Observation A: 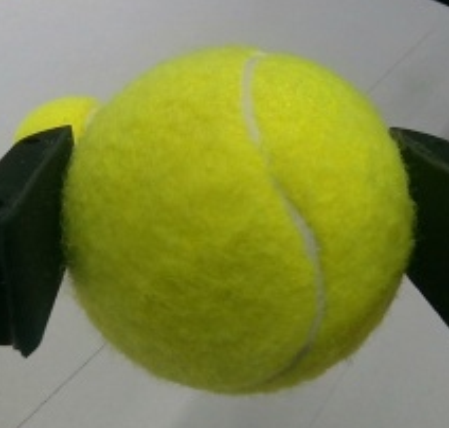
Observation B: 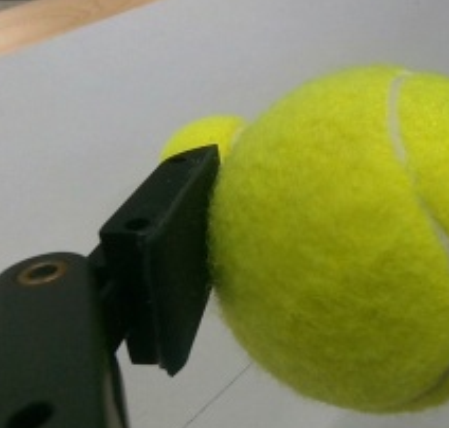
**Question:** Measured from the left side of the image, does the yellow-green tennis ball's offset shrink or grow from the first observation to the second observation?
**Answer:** grow

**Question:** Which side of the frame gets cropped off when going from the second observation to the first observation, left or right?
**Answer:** left

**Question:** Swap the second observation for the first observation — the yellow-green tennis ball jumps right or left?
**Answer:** left

